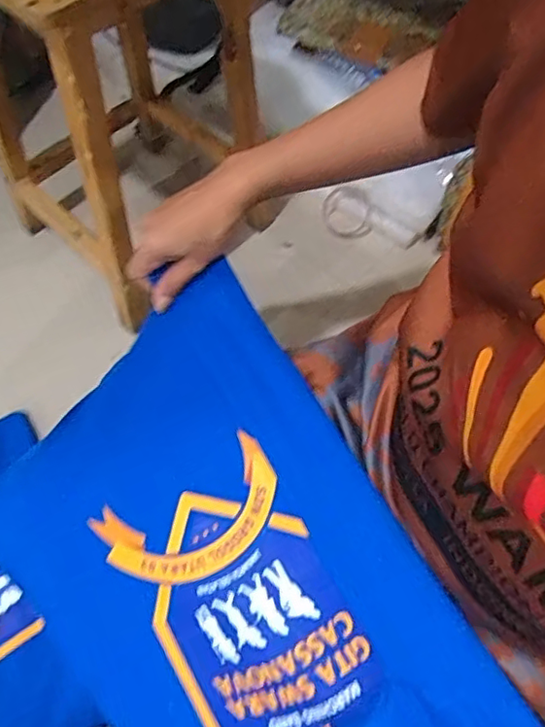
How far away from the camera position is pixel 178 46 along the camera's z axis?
3.700 ft

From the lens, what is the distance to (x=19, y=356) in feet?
3.151

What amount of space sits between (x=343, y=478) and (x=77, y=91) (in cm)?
46.9

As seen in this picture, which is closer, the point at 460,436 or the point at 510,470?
the point at 510,470

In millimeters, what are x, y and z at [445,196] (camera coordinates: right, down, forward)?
(284, -278, 942)

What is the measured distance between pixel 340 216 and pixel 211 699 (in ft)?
2.463

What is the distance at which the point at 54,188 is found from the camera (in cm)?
95.0

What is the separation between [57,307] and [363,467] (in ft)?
2.448

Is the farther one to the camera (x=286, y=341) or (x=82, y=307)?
(x=82, y=307)

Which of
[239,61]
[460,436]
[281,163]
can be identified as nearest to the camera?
[460,436]

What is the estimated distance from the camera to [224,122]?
3.514 ft

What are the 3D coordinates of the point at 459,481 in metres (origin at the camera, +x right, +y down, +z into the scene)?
(0.107, 0.068, 0.341)

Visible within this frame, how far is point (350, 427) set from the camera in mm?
474

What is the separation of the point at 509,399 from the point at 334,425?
186 mm

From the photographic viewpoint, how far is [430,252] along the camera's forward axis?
0.979 m

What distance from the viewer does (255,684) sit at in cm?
45.7

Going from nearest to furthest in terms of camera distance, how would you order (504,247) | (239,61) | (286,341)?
1. (504,247)
2. (239,61)
3. (286,341)

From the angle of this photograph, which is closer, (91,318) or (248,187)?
(248,187)

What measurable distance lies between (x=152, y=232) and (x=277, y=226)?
0.467 meters

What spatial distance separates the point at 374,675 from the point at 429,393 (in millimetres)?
226

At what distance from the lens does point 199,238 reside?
1.736ft

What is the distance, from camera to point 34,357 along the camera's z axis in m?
0.969

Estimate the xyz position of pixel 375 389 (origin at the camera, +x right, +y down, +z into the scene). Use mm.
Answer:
(85, 21, 478)
